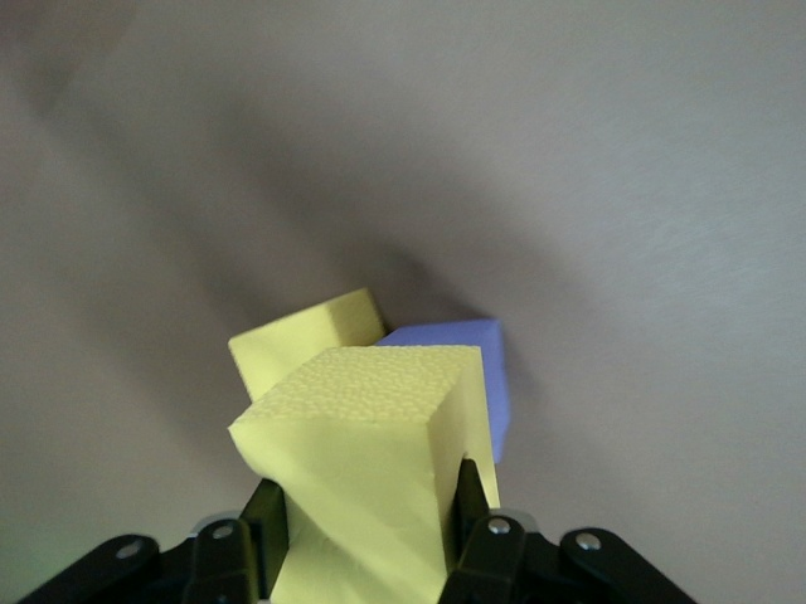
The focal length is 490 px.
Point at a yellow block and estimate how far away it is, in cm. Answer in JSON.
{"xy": [270, 351], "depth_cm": 25.1}
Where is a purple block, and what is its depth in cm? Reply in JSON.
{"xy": [482, 332], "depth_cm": 25.8}
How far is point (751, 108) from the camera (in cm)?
22.2
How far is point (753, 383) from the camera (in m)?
0.240
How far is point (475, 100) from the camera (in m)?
0.257
